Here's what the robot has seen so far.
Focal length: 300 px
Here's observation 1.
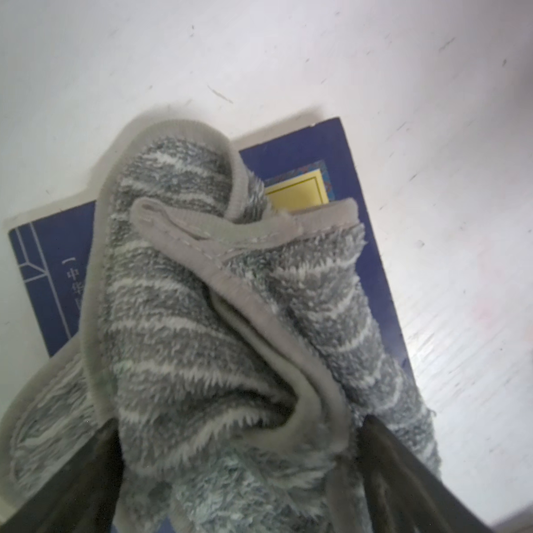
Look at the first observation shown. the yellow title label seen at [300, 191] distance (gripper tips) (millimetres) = 81
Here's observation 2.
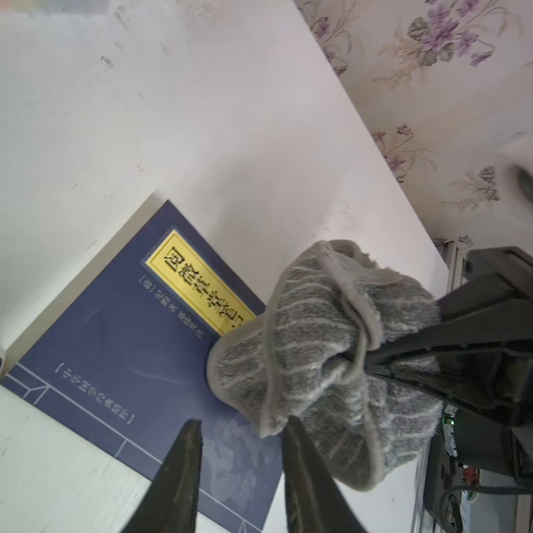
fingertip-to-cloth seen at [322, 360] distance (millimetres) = 67
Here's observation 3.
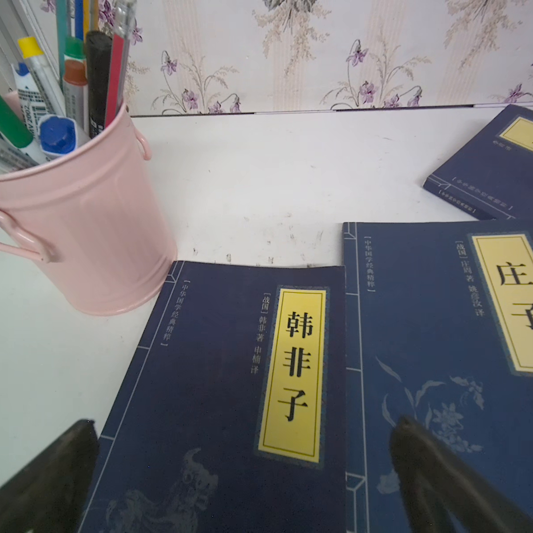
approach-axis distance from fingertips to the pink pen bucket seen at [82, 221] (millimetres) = 92
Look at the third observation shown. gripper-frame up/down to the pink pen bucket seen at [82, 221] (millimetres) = up by 34
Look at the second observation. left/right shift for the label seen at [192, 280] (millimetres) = left by 39
